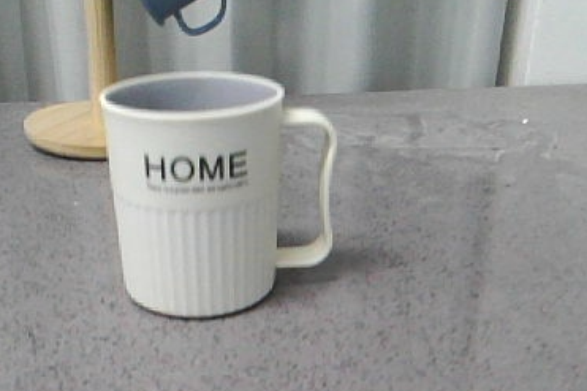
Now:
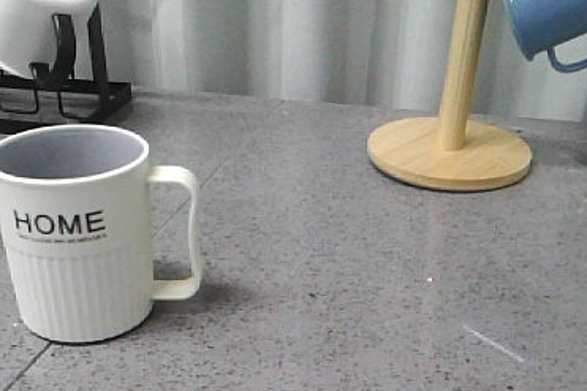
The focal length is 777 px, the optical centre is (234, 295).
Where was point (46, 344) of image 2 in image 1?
out of view
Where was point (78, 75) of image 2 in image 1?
out of view
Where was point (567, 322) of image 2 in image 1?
hidden
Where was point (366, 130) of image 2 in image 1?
[23, 118]
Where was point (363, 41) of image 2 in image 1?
[13, 41]
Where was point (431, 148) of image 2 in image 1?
[89, 122]
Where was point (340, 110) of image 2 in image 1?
out of view
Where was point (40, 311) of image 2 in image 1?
out of view
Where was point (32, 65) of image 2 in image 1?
out of view
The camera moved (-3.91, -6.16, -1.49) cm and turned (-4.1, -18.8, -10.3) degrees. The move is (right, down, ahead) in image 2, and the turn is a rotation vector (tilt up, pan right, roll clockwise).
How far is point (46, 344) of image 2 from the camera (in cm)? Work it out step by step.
In image 1: out of view, so can't triangulate
Depth by eye ≈ 41.7 cm
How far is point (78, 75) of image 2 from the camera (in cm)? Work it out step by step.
In image 1: out of view, so can't triangulate
Depth by eye ≈ 80.4 cm
